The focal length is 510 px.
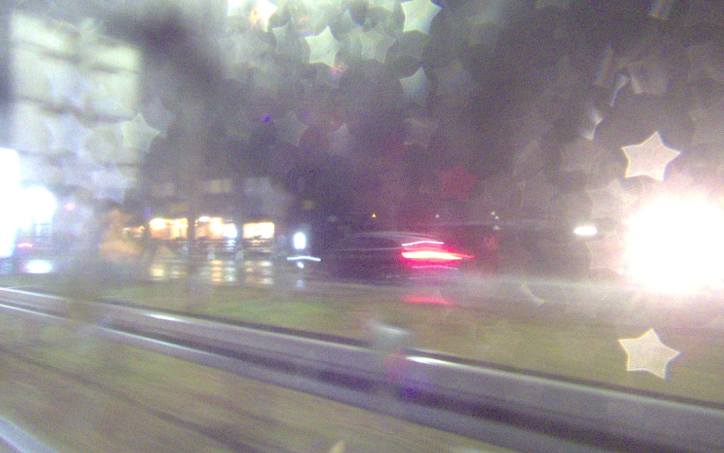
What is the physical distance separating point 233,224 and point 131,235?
9.41m

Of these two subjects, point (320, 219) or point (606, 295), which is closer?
point (606, 295)

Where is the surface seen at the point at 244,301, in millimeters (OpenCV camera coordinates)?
(-2162, 1336, 9156)

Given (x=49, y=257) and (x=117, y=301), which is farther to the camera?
(x=49, y=257)

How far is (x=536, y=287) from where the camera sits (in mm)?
12610

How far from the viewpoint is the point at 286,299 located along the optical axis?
938 cm

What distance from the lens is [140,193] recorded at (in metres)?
40.5

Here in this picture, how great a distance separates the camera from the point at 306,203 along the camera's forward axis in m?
38.2

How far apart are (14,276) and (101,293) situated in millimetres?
5724

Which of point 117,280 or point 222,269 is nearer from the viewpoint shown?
point 117,280

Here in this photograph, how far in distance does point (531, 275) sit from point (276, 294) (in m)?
9.65

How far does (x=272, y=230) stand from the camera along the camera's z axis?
3651 cm

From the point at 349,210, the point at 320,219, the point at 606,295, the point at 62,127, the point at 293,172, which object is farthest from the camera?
the point at 349,210

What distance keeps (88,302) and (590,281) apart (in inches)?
485

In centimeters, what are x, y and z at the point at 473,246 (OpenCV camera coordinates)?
(272, 48, 1286)

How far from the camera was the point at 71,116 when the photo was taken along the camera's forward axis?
371 inches

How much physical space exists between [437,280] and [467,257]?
0.92 metres

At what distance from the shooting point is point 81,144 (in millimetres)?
9327

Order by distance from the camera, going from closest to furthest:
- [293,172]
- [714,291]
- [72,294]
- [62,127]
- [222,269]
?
[62,127] → [72,294] → [714,291] → [222,269] → [293,172]

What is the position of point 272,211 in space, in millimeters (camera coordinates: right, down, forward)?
(-6568, -1046, 36577)

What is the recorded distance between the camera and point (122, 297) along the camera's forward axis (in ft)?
32.7

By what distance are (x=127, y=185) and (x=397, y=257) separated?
273 inches

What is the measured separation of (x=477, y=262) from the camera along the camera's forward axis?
12.8 meters
